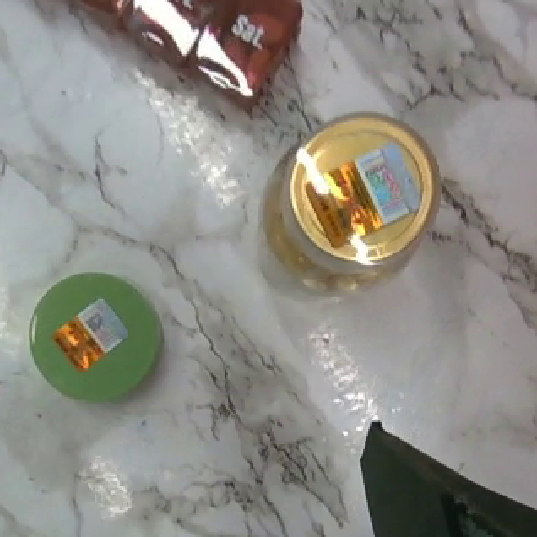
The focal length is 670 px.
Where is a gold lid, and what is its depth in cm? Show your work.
Position in the image: (355, 137)
Edge pixels: (304, 233), (425, 143)
Apparent size = sqrt((425 - 304)**2 + (233 - 143)**2) = 151 px
True size ~ 3.8 cm
Depth = focal length * true size / apparent size = 670 * 3.8 / 151 = 16.9 cm
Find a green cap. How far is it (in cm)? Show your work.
Position in the image: (97, 328)
Edge pixels: (48, 290), (140, 382)
Apparent size = sqrt((140 - 48)**2 + (382 - 290)**2) = 130 px
True size ~ 4.9 cm
Depth = focal length * true size / apparent size = 670 * 4.9 / 130 = 25.3 cm
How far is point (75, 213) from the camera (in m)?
0.267
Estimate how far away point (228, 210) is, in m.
0.264
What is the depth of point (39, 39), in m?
0.264
